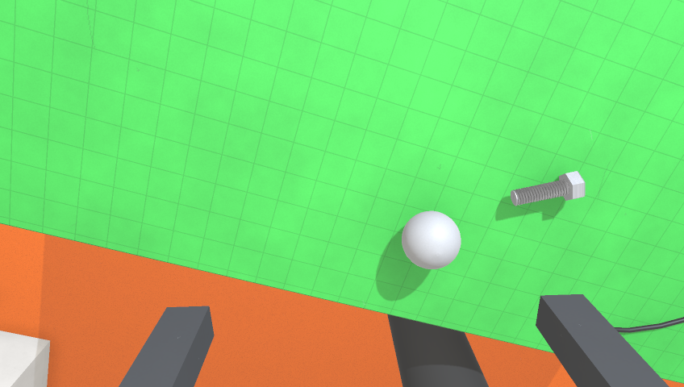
From the wrist cam's point of view, where is pixel (x=499, y=34) relative to the gripper's aim, horizontally and vertically? (in millimetres) Roughly is fine. Right 93 millimeters, then up 85 millimeters
what is distance of the bolt to the camera
(in millimetres) Roughly is fine. Approx. 299 millimeters
How far forward must the end effector still travel before its fingertips come level with the ball? (in millimetres) Roughly is fine. Approx. 137 millimeters
